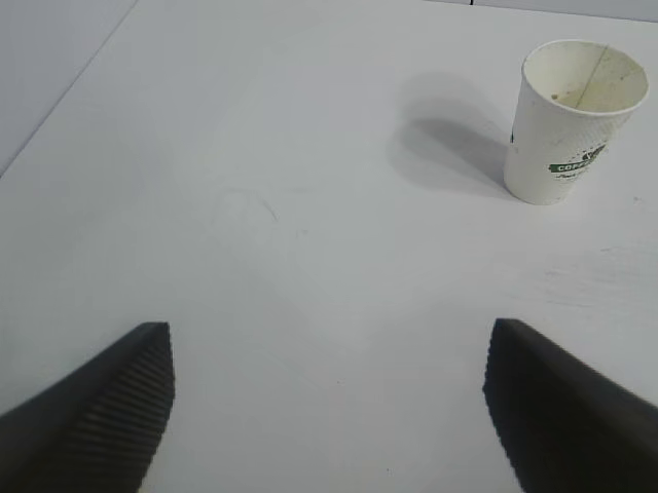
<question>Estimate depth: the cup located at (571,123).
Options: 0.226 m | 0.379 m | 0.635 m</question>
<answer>0.379 m</answer>
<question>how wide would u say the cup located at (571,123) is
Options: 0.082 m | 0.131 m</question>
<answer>0.082 m</answer>
